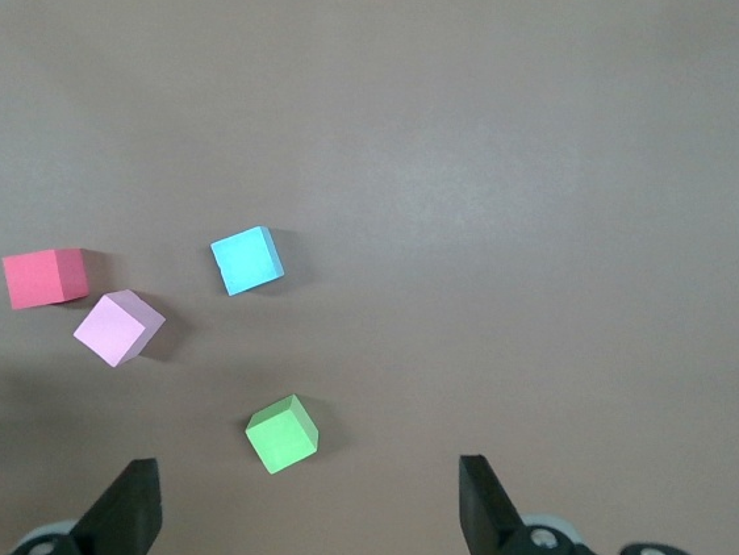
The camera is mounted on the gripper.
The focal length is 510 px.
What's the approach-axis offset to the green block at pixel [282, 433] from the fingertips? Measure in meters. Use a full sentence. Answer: Counting only the direction the gripper points, the green block at pixel [282, 433] is ahead of the jaw tips by 0.394 m.
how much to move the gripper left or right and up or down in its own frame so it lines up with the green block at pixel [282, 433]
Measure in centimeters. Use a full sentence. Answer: The sideways and vertical offset from the gripper's axis to the green block at pixel [282, 433] is 5.7 cm left and 16.2 cm down.
